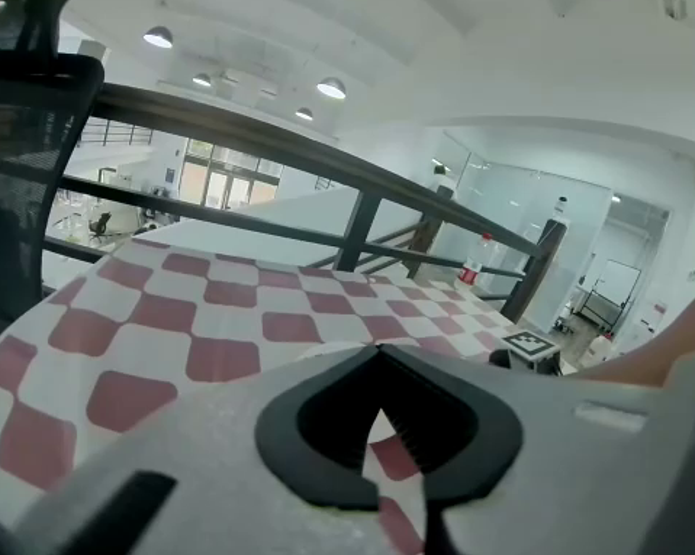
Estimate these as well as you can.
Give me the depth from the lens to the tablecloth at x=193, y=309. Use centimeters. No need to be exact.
30 centimeters
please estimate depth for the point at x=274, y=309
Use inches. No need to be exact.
15 inches
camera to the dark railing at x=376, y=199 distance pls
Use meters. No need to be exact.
0.62 meters
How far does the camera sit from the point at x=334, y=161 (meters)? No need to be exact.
0.51 meters
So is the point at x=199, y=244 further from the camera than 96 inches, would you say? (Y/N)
N
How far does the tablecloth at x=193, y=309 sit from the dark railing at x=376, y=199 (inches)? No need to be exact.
21 inches
